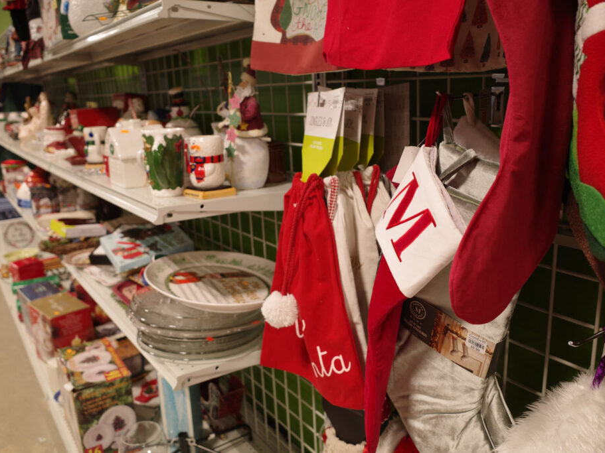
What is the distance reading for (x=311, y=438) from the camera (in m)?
1.49

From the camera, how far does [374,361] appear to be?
0.73 meters

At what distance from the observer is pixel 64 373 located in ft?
5.45

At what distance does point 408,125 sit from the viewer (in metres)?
0.89

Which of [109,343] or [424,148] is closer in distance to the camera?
[424,148]

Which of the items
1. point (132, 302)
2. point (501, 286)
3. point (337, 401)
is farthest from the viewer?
point (132, 302)

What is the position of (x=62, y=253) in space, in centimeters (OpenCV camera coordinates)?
(-103, 11, 210)

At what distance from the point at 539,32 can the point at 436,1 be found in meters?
0.16

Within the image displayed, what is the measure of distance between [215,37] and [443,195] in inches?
41.8

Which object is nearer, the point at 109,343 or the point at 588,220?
the point at 588,220

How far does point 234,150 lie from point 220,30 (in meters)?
0.43

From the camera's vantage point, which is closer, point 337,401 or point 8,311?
point 337,401

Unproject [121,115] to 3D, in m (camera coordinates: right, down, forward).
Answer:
(-0.74, -0.45, 1.99)

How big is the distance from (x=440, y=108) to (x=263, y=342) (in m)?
0.58

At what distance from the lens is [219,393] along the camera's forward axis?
5.26 ft

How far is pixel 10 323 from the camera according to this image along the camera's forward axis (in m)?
2.80

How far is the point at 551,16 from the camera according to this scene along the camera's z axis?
44 centimetres

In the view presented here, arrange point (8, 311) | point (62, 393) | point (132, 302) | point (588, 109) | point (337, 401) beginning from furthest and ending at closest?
point (8, 311)
point (62, 393)
point (132, 302)
point (337, 401)
point (588, 109)

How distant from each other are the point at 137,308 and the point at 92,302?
1108 mm

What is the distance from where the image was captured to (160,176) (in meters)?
1.05

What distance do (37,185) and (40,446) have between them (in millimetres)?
1261

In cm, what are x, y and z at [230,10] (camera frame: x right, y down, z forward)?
(-14, -43, 98)

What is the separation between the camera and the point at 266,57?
3.20 ft
